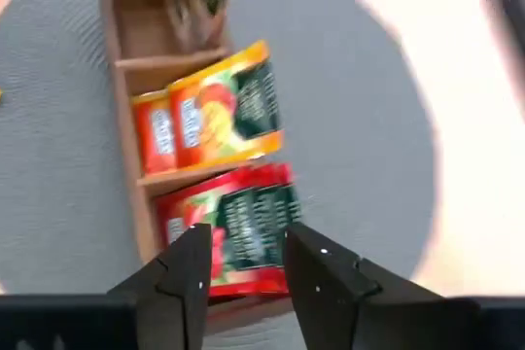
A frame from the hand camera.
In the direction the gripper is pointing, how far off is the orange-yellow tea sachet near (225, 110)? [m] 0.093
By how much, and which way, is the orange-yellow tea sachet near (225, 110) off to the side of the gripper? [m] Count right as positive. -0.006
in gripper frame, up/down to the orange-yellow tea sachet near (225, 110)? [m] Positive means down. -0.027
